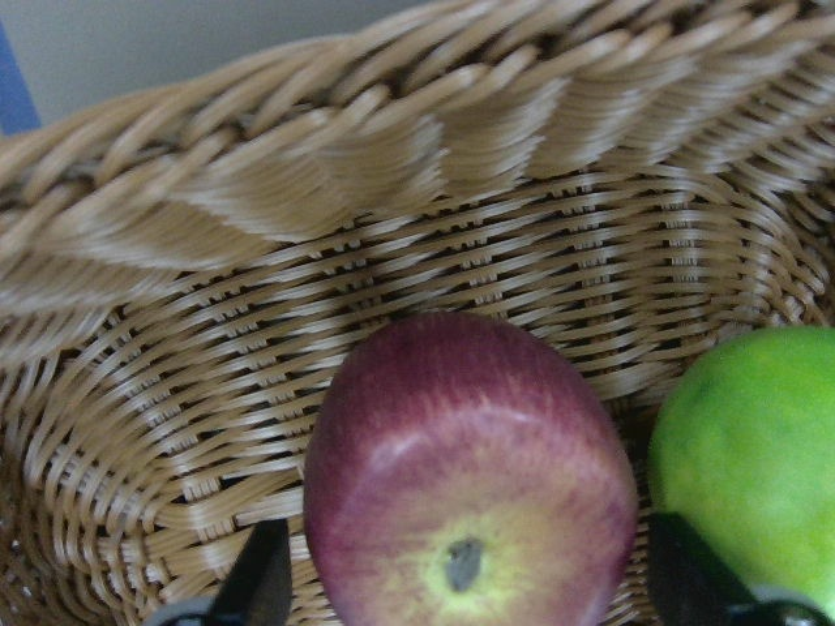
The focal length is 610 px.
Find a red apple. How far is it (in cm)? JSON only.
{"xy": [470, 471], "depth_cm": 11.4}
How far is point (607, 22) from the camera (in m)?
0.101
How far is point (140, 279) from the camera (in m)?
0.145
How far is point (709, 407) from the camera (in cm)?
15.1
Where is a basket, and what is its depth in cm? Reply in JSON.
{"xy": [261, 235], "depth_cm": 14.3}
